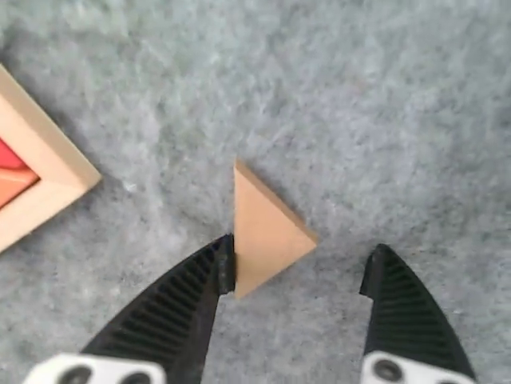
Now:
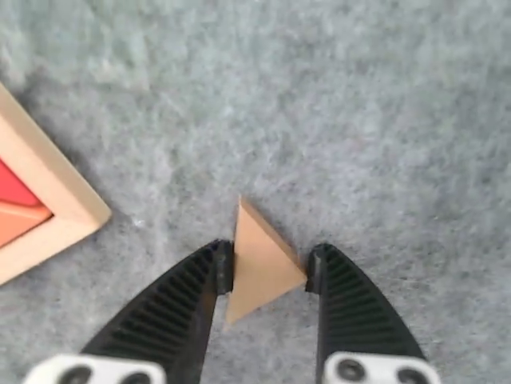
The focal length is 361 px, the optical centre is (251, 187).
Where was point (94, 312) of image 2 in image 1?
[92, 285]
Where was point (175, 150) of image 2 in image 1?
[161, 105]
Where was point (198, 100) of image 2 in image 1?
[181, 46]
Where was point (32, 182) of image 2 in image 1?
[15, 142]
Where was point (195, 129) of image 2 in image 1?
[181, 79]
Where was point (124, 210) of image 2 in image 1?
[114, 173]
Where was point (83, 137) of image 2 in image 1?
[66, 95]
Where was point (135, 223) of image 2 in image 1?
[126, 188]
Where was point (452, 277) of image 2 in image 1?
[472, 238]
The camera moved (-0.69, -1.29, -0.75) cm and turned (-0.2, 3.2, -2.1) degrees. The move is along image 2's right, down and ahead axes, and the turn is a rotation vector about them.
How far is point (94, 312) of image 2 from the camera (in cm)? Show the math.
In image 1: (92, 285)
Lens distortion: small
Corrected for the turn = (92, 285) rotated by (0.2, -3.2, 2.1) degrees = (64, 280)
Disparity in y = 280 - 312 = -32 px
Pixels from centre = 280 - 187 = 93 px
Depth = (focal length * move down - pixels from centre * move ahead) / disparity = (361 * (-1.29) - 93 * (-0.75)) / (-32) = (-465.69 - (-69.75)) / (-32) = -395.94 / (-32) = 12.4 cm
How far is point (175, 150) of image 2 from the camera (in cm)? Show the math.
In image 1: (161, 105)
Lens distortion: small
Corrected for the turn = (161, 105) rotated by (0.2, -3.2, 2.1) degrees = (142, 99)
Disparity in y = 99 - 150 = -51 px
Pixels from centre = 99 - 187 = -88 px
Depth = (focal length * move down - pixels from centre * move ahead) / disparity = (361 * (-1.29) - (-88) * (-0.75)) / (-51) = (-465.69 - 66) / (-51) = -531.69 / (-51) = 10.4 cm
